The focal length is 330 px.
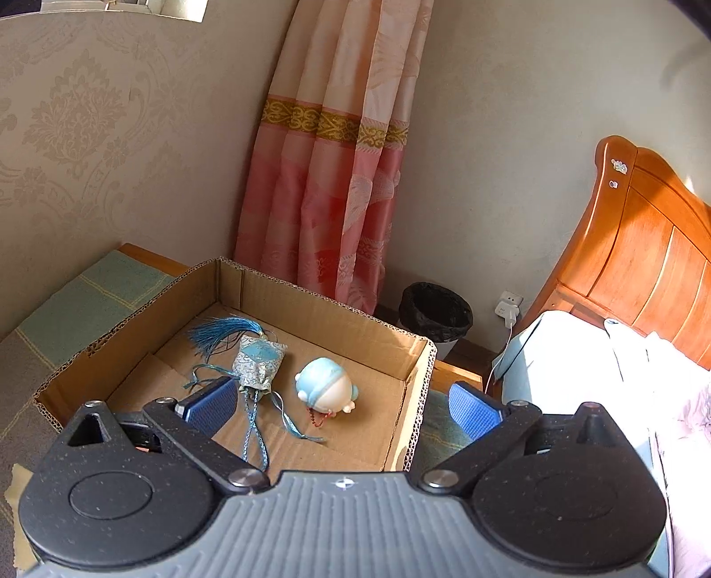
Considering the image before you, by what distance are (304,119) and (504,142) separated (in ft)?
2.087

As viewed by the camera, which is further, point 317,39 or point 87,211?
point 317,39

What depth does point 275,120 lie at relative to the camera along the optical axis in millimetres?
640

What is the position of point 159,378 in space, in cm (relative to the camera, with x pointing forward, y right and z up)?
(26.5, -17.0, -6.6)

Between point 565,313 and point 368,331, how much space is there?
845 millimetres

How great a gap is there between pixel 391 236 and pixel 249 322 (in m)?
0.853

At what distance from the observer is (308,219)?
0.738 m

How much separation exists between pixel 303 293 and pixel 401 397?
0.147 meters

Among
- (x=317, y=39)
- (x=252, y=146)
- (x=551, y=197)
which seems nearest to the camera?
(x=317, y=39)

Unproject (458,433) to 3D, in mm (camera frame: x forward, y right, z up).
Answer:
(324, 122, -138)

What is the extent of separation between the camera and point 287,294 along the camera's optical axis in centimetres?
33.9

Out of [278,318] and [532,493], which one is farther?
[278,318]

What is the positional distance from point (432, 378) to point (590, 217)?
796 millimetres

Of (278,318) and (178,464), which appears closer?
(178,464)

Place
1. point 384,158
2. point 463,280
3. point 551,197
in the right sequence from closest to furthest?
point 384,158 → point 551,197 → point 463,280

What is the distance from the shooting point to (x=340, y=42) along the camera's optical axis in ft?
1.718

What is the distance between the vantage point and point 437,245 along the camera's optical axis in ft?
3.604

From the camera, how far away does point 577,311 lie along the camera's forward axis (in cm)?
86.3

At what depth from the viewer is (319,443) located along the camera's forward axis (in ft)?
0.873

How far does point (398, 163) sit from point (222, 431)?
2.563ft

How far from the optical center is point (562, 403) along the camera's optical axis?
64.6cm

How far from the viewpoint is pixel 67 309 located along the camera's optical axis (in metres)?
0.302

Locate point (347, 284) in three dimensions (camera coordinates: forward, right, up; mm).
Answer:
(862, 6, 56)
